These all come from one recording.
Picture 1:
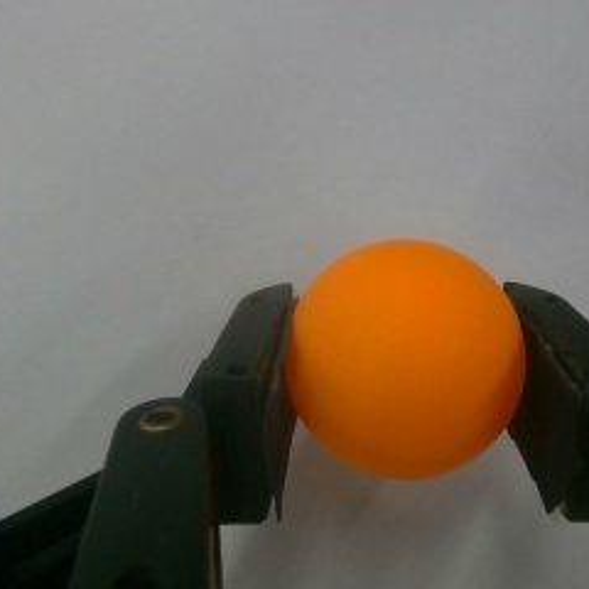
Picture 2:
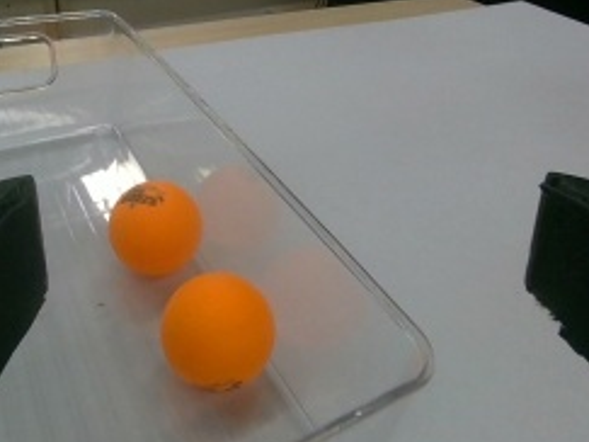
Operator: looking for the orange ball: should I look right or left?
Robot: left
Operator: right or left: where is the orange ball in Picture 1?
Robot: right
